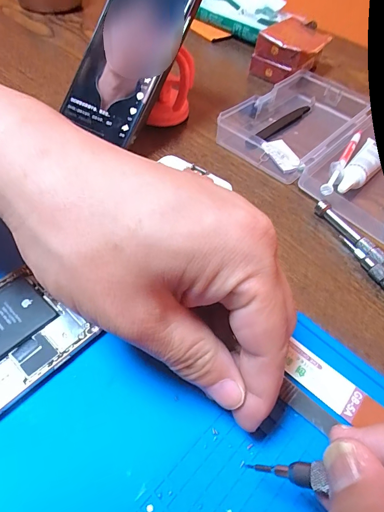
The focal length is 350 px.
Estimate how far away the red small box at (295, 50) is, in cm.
40.2
